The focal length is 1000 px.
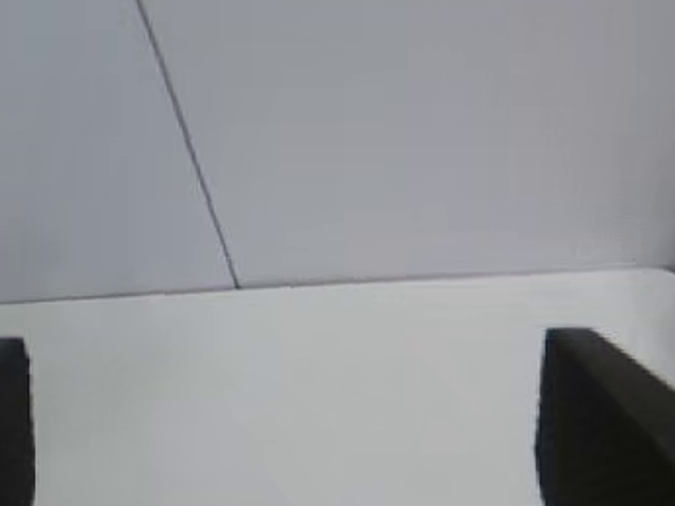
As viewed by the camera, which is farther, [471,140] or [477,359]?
[477,359]

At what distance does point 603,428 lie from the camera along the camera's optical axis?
106 millimetres

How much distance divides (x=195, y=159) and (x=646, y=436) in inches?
22.31

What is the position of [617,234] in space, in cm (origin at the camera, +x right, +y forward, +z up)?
(18.5, 68.7, 1.4)

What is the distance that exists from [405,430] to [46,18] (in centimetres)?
35.7

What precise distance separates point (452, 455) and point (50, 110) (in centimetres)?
34.1

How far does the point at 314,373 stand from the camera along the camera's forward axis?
73.4cm

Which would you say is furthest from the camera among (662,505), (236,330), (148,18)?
(236,330)

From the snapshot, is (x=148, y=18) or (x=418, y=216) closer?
(x=148, y=18)

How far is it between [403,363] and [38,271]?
277mm

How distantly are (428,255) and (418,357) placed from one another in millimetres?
77

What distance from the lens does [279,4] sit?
53.9cm

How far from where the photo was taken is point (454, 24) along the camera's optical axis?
549mm

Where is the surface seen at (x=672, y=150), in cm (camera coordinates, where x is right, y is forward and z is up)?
(20.1, 62.3, 6.3)

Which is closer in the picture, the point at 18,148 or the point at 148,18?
the point at 148,18

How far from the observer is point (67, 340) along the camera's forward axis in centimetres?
77.3

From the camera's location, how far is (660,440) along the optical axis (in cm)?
9.5

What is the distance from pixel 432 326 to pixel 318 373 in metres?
0.09

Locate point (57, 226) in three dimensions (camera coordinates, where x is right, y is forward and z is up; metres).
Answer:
(-0.198, 0.703, 0.018)

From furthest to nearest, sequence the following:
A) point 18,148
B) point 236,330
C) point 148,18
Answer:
point 236,330
point 18,148
point 148,18

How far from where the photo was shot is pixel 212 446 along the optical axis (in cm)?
69.7

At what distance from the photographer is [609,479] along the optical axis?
105mm

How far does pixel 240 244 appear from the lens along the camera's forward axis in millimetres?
709
